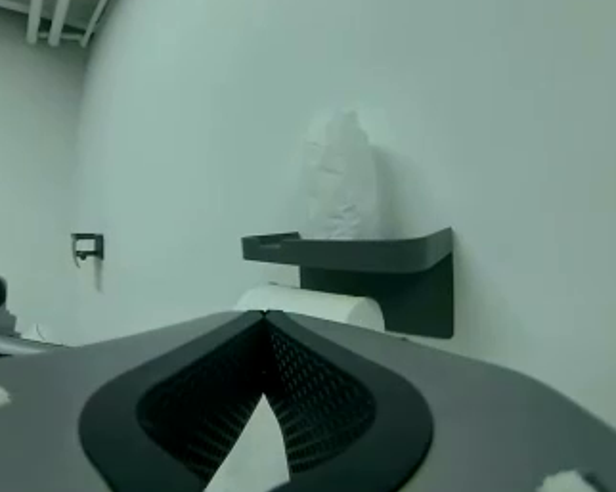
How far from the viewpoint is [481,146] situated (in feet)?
0.687

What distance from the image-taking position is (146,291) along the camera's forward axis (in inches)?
25.47

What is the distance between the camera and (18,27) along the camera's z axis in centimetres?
102.5

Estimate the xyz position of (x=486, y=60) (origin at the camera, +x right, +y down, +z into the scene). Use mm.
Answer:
(155, -144, 190)

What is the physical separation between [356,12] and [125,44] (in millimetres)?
1072

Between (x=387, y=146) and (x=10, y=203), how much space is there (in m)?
2.154

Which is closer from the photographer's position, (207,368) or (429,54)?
(207,368)

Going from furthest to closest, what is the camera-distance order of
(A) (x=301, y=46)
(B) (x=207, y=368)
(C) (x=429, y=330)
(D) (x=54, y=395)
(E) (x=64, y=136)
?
(E) (x=64, y=136) → (A) (x=301, y=46) → (C) (x=429, y=330) → (B) (x=207, y=368) → (D) (x=54, y=395)

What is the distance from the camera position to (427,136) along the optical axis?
23.6 centimetres

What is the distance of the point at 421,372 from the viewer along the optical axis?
0.247ft

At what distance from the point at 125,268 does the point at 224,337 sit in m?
0.833

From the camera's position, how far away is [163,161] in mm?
558

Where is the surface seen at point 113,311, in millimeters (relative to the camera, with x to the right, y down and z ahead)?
(-638, 248, 861)

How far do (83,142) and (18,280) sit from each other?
3.264 feet

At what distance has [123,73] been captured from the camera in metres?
0.789

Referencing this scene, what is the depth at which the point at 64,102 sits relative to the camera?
4.577 feet

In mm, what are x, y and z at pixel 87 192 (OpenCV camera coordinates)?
(-1059, -212, 1136)

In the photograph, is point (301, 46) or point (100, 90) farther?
point (100, 90)

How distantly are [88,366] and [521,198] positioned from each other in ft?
0.863

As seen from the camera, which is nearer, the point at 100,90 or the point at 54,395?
the point at 54,395

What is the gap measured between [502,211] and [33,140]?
229.0cm

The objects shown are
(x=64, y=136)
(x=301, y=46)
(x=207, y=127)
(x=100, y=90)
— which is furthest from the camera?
(x=64, y=136)

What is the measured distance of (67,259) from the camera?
1.539 metres
